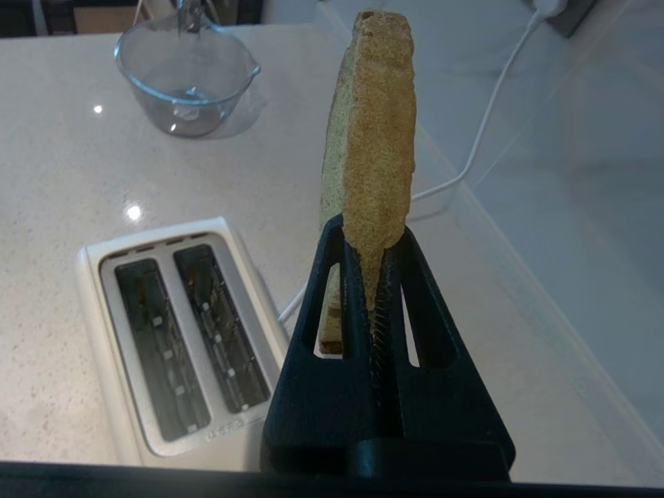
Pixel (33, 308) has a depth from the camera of 43.3 cm.
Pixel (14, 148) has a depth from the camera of 51.9 cm.
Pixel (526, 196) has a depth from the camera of 57.8 cm.
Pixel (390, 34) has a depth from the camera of 10.6 cm.
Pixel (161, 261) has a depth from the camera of 33.0 cm.
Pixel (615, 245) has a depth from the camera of 49.9 cm.
